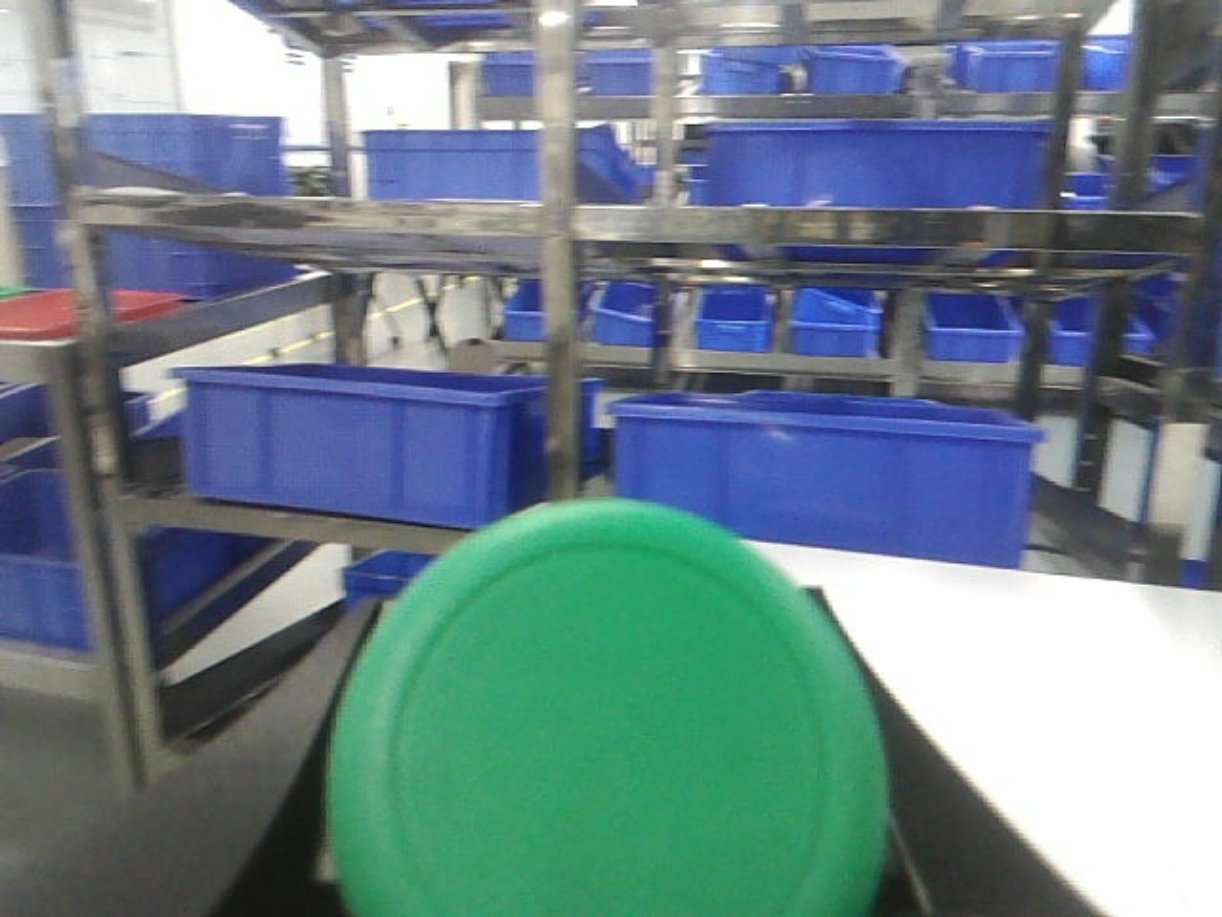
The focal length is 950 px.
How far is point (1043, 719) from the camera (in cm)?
70.1
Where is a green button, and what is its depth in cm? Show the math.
Location: (608, 717)
Endpoints: (338, 707), (873, 707)
Size in pixels = 873 − 338 = 535 px
Real size ≈ 4.3 cm
Distance from the camera = focal length × real size ÷ size in pixels = 950 × 4.3 ÷ 535 = 7.6 cm
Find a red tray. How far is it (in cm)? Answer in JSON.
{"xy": [35, 316], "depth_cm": 139.5}
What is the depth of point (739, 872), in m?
0.070
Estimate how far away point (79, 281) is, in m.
1.242
